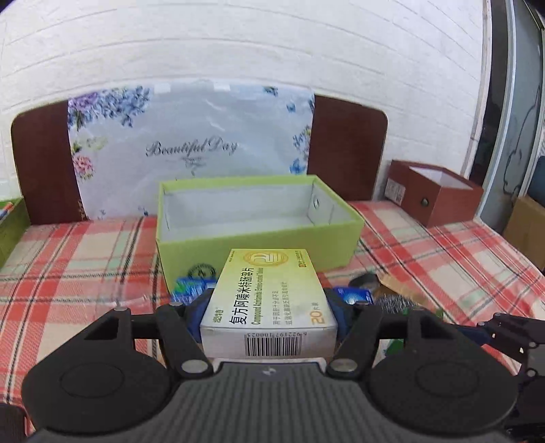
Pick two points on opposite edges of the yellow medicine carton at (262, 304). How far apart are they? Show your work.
True size ~ 5.8 cm
Opposite edges: (208, 305), (327, 303)
Size in pixels = sqrt((327 - 208)**2 + (305 - 303)**2) = 119 px
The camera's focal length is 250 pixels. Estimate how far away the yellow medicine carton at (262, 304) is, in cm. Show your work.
Distance from the camera = focal length * true size / size in pixels = 250 * 5.8 / 119 = 12.2 cm
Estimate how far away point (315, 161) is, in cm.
52.6
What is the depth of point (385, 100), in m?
0.515
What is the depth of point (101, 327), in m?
0.073
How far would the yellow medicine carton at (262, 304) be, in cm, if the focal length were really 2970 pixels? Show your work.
Distance from the camera = focal length * true size / size in pixels = 2970 * 5.8 / 119 = 144.8 cm
